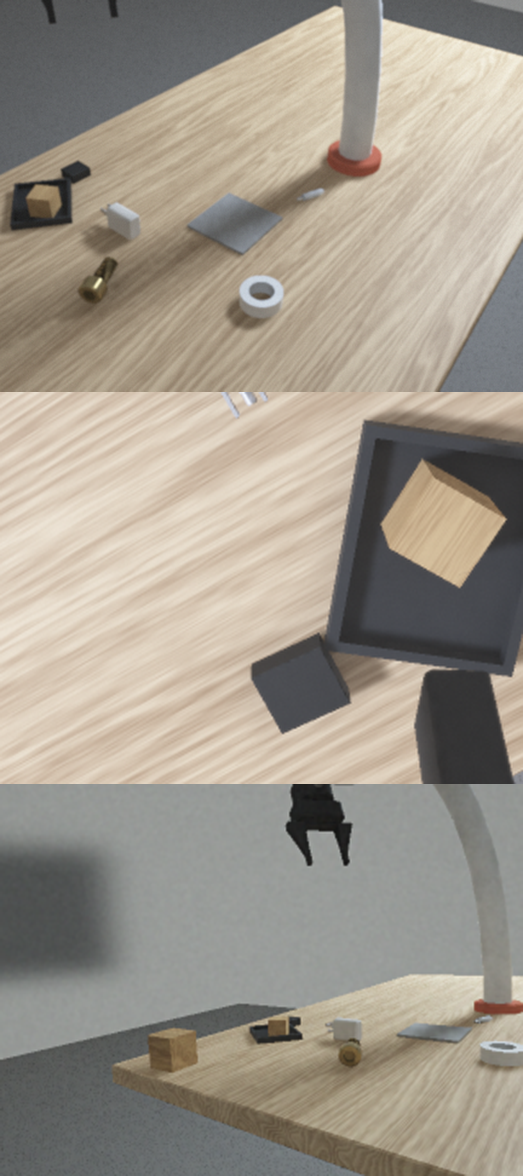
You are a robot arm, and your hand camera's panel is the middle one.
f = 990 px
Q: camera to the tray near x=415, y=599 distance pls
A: approximately 0.427 m
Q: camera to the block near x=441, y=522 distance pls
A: approximately 0.381 m
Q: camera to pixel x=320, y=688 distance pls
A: approximately 0.428 m
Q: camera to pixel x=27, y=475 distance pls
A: approximately 0.412 m
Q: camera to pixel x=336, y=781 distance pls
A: approximately 0.462 m
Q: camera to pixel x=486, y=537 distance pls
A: approximately 0.382 m
